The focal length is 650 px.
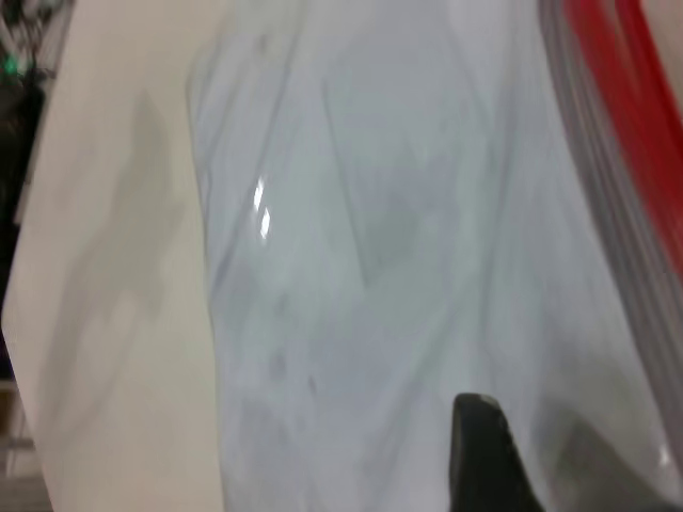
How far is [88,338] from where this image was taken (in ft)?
1.558

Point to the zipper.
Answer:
[630, 118]

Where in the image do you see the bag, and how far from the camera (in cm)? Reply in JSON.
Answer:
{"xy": [374, 268], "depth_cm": 22.6}

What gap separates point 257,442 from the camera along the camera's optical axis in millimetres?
273

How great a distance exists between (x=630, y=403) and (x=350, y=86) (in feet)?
0.517

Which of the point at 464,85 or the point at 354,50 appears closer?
the point at 464,85

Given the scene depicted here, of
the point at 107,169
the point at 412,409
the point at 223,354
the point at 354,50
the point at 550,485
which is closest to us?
the point at 550,485

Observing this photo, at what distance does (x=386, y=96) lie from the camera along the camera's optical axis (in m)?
0.235

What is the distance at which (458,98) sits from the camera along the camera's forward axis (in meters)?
0.204

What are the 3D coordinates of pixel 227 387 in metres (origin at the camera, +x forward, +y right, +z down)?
(0.299, -0.050, 0.058)

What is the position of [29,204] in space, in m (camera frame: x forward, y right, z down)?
(0.695, -0.325, -0.061)

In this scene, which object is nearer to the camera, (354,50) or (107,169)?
(354,50)

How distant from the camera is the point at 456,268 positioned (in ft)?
0.640

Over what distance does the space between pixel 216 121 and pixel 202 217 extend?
52mm

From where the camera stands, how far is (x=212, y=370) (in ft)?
1.028

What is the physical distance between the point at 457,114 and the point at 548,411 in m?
0.094

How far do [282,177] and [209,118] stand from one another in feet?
0.305

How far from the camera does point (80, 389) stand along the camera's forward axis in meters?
0.472

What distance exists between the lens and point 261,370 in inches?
10.94
